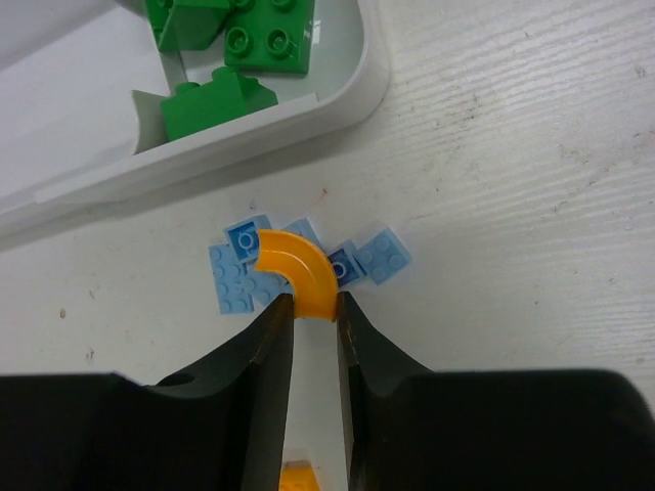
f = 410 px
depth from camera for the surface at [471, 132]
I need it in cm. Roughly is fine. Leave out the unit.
14
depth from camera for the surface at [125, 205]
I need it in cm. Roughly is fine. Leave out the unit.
19
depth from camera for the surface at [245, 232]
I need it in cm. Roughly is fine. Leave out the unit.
17
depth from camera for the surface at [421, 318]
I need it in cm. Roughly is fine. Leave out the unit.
16
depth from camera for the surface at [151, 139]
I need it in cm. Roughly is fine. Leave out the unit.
14
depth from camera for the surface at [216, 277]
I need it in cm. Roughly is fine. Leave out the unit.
18
